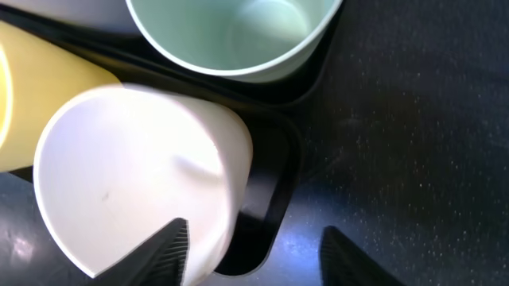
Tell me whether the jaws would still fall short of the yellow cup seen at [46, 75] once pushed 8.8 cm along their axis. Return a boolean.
false
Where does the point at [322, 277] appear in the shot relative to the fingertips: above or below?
below
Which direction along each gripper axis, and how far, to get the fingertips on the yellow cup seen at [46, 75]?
left: 8.9 cm; up: 4.8 cm; forward: 3.7 cm
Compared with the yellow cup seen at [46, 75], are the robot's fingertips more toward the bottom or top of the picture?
bottom
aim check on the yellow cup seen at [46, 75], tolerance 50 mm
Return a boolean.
false
